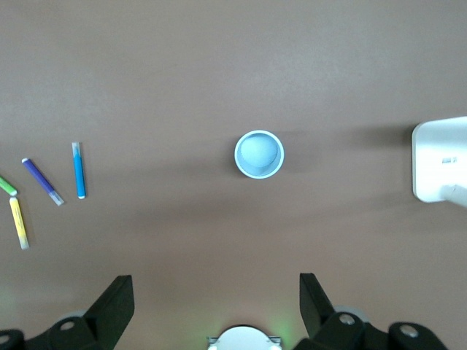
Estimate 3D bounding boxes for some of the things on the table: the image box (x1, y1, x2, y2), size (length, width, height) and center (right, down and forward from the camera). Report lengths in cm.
light blue round cup: [234, 130, 285, 179], [9.5, 8.4, 7.5], [5.1, -4.4, 57.7] cm

